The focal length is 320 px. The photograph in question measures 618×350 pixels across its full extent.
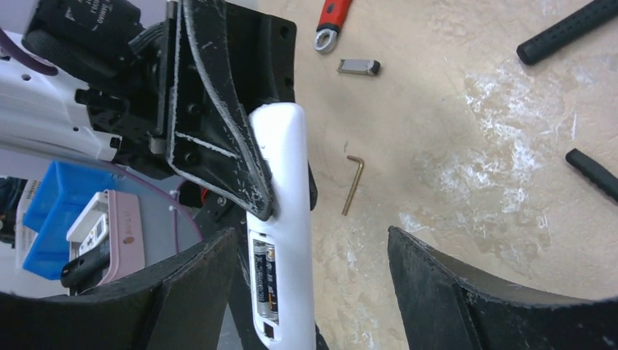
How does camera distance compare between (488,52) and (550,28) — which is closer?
(550,28)

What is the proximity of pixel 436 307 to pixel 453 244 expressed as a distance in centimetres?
18.6

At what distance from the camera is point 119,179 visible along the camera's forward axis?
0.72 metres

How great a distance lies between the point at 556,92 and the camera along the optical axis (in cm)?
23.8

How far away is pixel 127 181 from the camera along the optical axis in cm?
69.0

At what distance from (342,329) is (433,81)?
0.25m

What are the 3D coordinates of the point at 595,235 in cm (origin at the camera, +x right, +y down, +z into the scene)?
(18.4, 3.7, 20.6)

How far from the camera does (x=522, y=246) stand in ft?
0.75

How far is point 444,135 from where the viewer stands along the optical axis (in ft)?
0.93

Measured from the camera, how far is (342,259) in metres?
0.32

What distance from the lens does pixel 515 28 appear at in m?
0.27

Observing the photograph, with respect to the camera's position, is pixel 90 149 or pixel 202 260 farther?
pixel 90 149

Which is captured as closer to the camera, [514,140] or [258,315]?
[258,315]

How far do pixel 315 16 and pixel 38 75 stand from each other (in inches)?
12.54

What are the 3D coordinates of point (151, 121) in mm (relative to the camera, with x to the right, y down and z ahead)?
(-147, -52, 284)

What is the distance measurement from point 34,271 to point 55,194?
0.17 meters

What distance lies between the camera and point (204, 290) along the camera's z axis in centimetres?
10.5
